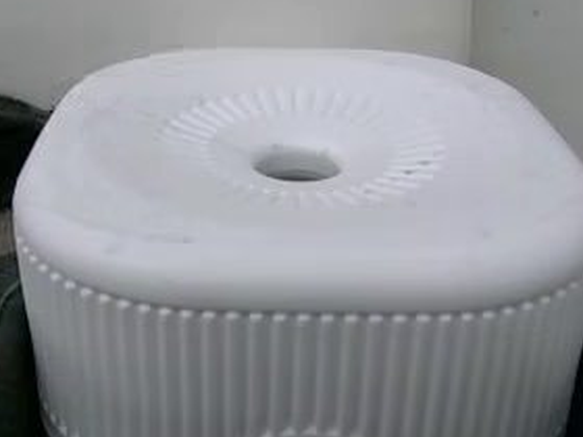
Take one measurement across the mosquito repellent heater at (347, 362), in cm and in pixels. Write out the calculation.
Real size ≈ 4.9 cm
Endpoints: (36, 362), (579, 362)
Apparent size = 579 - 36 = 543 px
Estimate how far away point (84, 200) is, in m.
0.07
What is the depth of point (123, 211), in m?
0.07
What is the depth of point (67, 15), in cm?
12.1
